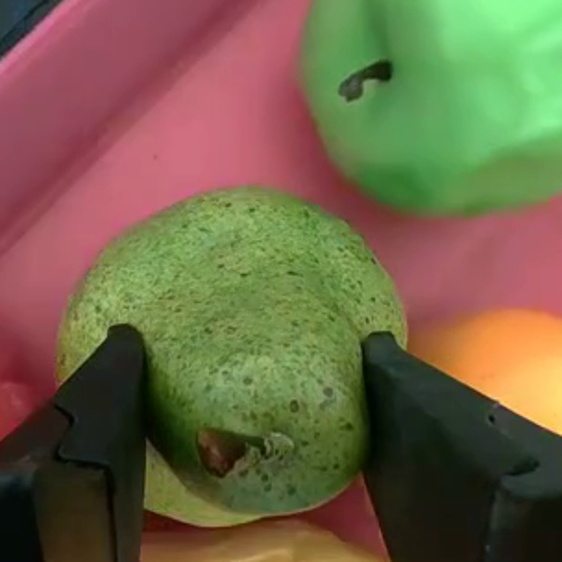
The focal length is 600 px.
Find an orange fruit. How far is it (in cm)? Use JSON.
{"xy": [537, 361], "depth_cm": 11.4}
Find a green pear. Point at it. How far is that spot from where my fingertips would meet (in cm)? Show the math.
Where the fingertips would meet: at (261, 353), depth ≈ 11.0 cm
Green pear: at (248, 285), depth ≈ 9.2 cm
Forward = object depth − fingertip depth = 9.2 − 11.0 = -1.8 cm
Right of the fingertips ≈ -0.4 cm
Down from the fingertips ≈ -1.4 cm
Total distance = √(forward² + right² + down²) = √((-1.8)² + (-0.4)² + (-1.4)²) = 2.3 cm
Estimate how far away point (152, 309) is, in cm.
9.5
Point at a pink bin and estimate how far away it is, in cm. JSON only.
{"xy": [137, 109], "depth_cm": 17.3}
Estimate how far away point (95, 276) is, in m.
0.107
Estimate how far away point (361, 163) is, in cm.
14.0
